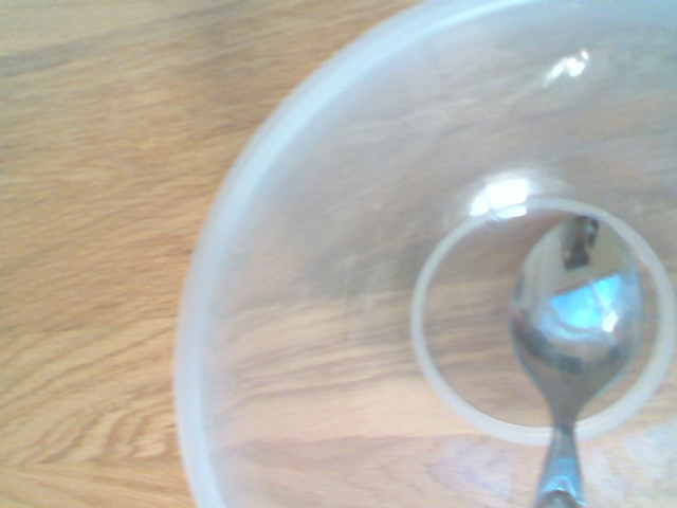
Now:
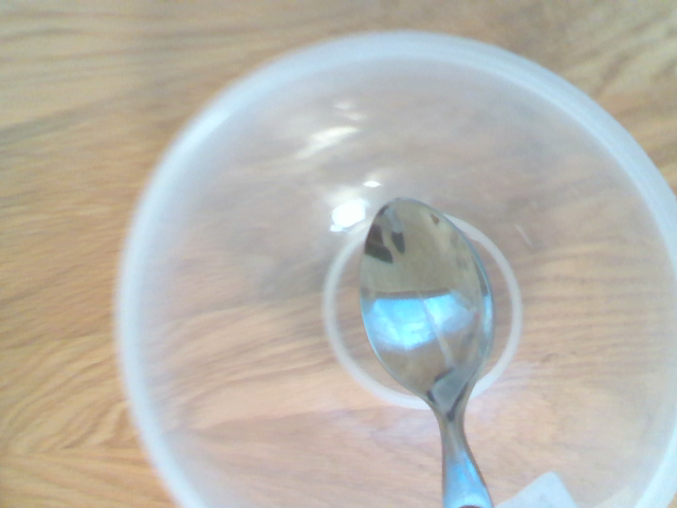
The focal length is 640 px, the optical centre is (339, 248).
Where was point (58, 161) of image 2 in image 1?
[42, 109]
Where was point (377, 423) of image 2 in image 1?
[435, 455]
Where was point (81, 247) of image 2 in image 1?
[69, 220]
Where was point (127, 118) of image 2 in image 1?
[134, 59]
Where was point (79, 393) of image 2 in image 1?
[61, 398]
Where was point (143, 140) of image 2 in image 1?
[154, 89]
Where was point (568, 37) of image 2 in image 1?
out of view
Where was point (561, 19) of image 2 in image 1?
out of view
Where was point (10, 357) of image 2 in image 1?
out of view
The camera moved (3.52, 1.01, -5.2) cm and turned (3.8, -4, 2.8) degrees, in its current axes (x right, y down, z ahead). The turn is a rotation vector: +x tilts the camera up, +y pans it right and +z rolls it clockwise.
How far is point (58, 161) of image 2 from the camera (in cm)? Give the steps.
Match in image 1: (42, 109)
Lens distortion: small
Corrected for the turn = (42, 109) rotated by (-3.8, 4, -2.8) degrees = (93, 169)
Parallax in x = 93 - 58 = 35 px
Pixels from centre = 93 - 339 = -246 px
Depth = (focal length · move right - pixels from centre · move ahead) / parallax = (640 · 3.52 - (-246) · (-5.2)) / 35 = (2252.8 - 1279.2) / 35 = 973.6 / 35 = 27.8 cm
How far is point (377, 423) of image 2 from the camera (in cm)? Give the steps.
Match in image 1: (435, 455)
Lens distortion: small
Corrected for the turn = (435, 455) rotated by (-3.8, 4, -2.8) degrees = (496, 500)
Parallax in x = 496 - 377 = 119 px
Pixels from centre = 496 - 339 = 157 px
Depth = (focal length · move right - pixels from centre · move ahead) / parallax = (640 · 3.52 - 157 · (-5.2)) / 119 = (2252.8 - (-816.4)) / 119 = 3069.2 / 119 = 25.8 cm
